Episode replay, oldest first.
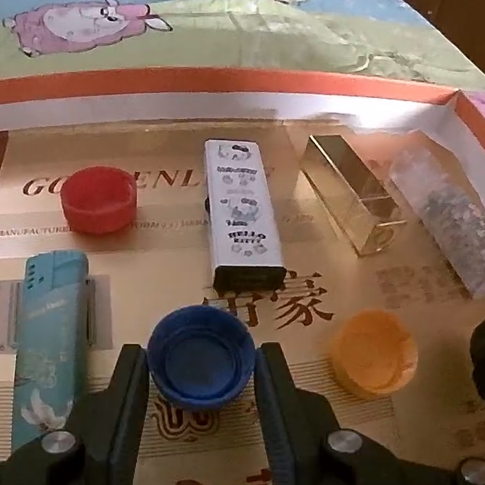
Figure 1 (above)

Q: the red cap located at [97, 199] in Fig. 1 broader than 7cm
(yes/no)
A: no
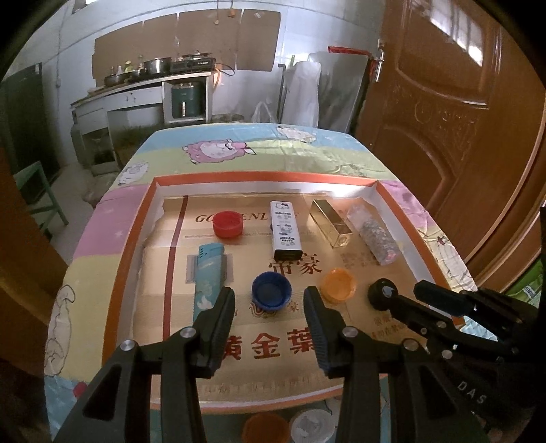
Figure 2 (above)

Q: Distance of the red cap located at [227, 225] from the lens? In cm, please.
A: 19.5
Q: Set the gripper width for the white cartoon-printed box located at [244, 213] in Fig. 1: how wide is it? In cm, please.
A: 2.6
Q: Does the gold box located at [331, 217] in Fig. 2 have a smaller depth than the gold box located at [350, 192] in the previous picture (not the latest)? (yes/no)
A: no
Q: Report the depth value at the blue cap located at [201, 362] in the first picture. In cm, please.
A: 12.1
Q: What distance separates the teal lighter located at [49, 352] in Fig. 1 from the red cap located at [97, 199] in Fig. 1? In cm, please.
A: 6.6
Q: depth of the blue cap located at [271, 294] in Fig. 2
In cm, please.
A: 15.4
